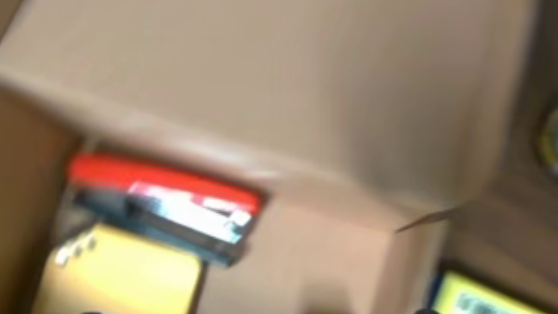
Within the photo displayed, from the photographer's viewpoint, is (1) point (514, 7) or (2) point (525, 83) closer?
(1) point (514, 7)

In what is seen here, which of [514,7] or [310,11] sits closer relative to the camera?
[514,7]

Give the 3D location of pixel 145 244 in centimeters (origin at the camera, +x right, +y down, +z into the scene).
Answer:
(-7.0, 4.6, 29.7)

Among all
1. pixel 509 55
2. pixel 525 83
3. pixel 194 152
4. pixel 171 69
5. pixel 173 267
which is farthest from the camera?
pixel 525 83

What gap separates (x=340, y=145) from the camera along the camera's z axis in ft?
0.709

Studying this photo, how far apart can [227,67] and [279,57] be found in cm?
2.1

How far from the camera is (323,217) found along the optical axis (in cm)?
30.7

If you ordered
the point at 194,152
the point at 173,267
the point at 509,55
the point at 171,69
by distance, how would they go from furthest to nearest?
the point at 173,267, the point at 194,152, the point at 171,69, the point at 509,55

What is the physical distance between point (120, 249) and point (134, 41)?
0.119 m

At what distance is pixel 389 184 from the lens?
0.696 feet

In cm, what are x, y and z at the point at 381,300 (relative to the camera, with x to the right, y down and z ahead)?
(4.9, 7.0, 28.2)

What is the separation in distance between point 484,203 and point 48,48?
0.744 feet

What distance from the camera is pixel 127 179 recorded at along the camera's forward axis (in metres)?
0.295

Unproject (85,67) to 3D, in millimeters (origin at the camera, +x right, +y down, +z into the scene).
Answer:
(-79, -36, 229)

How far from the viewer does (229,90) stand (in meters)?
0.223

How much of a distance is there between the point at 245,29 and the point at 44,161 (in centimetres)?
13.4

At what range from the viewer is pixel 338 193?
235mm

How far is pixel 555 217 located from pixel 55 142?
0.861ft

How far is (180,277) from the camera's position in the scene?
0.294 metres

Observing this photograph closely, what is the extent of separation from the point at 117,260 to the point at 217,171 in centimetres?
7.1

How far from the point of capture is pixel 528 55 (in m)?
0.317

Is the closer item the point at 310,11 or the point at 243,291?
the point at 310,11

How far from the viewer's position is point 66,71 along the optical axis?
0.229m
